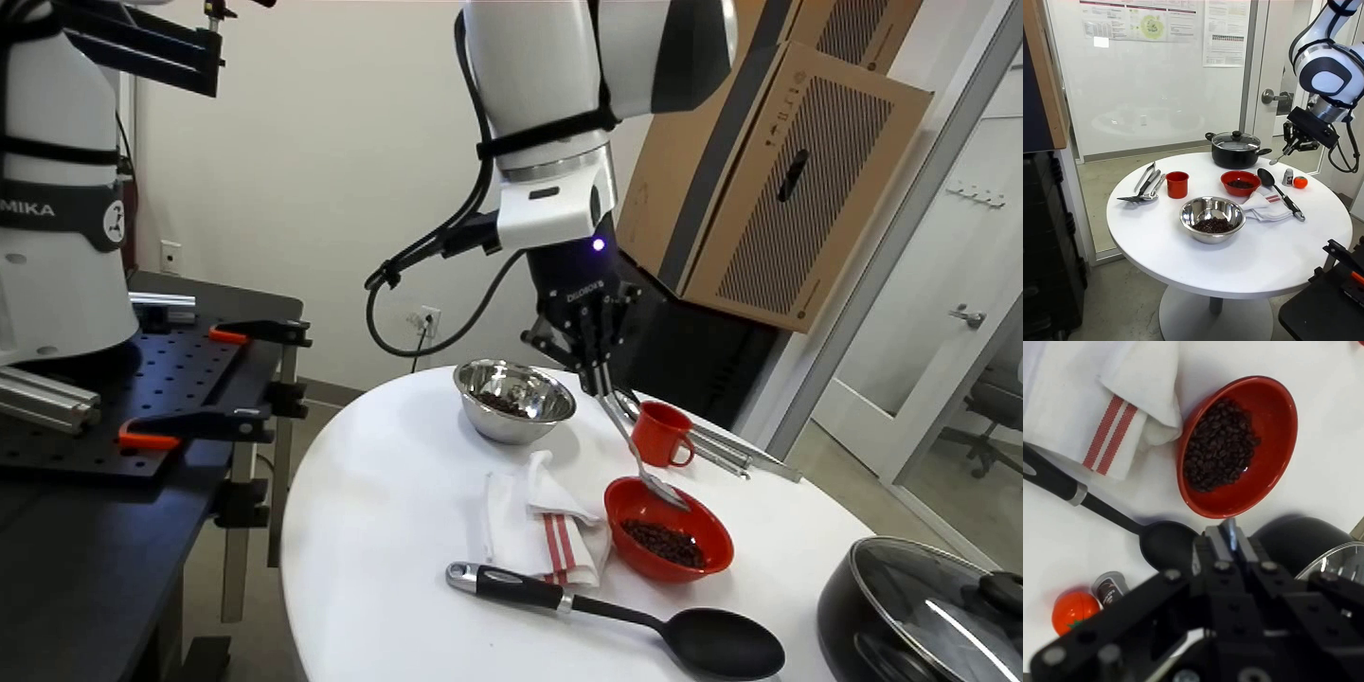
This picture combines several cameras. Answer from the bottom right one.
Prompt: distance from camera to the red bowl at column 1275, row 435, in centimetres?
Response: 43.1cm

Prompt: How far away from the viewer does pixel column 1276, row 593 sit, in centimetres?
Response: 11.6cm

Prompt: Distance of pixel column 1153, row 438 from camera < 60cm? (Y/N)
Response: Y

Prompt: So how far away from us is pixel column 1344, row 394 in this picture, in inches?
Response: 20.5in

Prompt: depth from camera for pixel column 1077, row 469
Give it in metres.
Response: 0.350m

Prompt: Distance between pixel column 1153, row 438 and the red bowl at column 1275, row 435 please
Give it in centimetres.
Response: 15.7cm

